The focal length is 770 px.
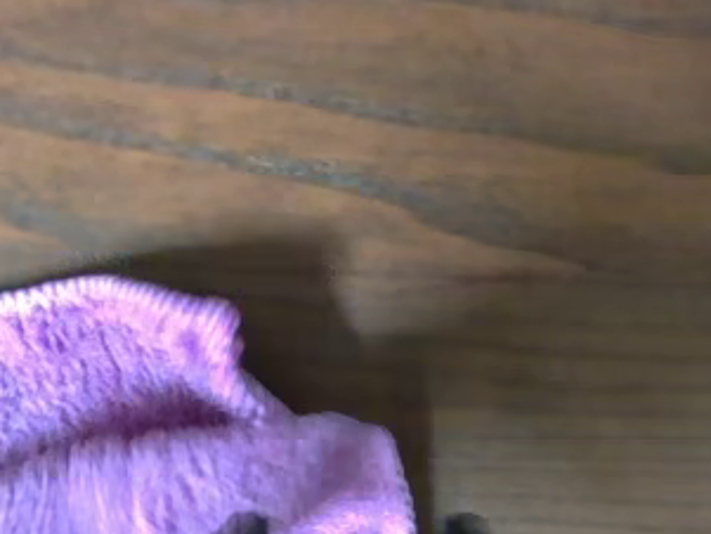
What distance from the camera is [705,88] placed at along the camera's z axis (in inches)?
5.65

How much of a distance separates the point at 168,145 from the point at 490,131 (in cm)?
6.3

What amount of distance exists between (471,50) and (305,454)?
8.2cm

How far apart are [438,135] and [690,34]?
0.166 feet

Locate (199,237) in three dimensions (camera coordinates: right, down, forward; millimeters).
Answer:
(-30, -6, 150)

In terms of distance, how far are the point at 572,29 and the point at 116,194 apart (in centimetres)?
9.4

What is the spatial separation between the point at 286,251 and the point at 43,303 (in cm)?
4.9

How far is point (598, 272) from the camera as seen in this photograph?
0.143 meters

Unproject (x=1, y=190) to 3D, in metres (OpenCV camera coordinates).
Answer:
(-0.072, -0.015, 0.155)

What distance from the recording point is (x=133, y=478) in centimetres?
13.9

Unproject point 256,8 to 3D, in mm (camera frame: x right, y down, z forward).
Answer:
(-20, -51, 153)

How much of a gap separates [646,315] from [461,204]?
4.0 cm

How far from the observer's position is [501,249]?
5.69 inches

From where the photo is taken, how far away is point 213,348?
142 mm

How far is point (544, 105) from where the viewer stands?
0.479 ft

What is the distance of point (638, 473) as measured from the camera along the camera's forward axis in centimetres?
13.9

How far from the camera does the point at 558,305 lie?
0.468ft

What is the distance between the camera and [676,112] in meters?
0.144
